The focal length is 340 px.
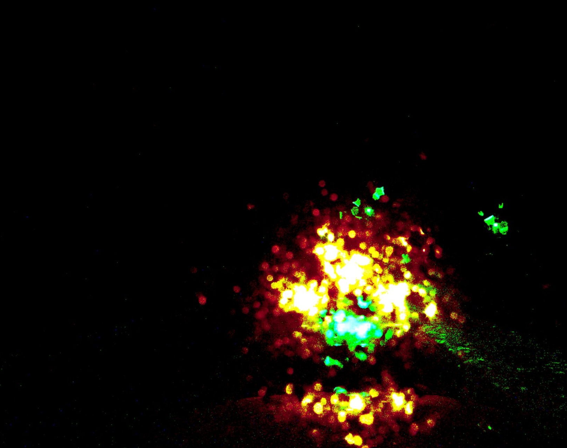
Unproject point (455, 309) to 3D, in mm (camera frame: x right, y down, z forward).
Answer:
(5043, 2439, 9146)

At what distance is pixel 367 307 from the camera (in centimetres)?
475

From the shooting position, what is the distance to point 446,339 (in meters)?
5.77

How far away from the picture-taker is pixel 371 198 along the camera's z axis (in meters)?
50.4

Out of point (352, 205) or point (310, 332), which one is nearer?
point (310, 332)

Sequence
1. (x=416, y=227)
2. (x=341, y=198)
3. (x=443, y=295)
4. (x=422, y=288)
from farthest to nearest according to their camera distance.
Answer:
1. (x=341, y=198)
2. (x=416, y=227)
3. (x=422, y=288)
4. (x=443, y=295)

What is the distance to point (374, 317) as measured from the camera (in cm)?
470

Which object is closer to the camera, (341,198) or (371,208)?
(371,208)

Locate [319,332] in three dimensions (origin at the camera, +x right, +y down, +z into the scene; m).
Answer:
(0.52, 1.55, 4.77)

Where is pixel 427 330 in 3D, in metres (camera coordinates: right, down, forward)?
(3.02, 2.19, 6.59)

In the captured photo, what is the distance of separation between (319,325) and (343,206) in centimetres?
4581

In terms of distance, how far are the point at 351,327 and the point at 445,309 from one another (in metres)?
5.96

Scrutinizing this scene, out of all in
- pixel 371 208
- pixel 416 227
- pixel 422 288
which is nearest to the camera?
pixel 422 288

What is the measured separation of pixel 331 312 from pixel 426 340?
2636 mm

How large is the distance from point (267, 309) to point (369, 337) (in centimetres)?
811

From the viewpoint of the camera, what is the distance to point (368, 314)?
473cm

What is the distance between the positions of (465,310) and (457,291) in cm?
74

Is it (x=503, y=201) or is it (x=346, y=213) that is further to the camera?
(x=346, y=213)

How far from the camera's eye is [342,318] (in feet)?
15.8

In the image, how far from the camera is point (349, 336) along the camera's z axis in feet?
15.4

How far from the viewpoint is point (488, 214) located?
17.2m

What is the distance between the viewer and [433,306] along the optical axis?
398 inches

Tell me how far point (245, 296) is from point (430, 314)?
12.0m
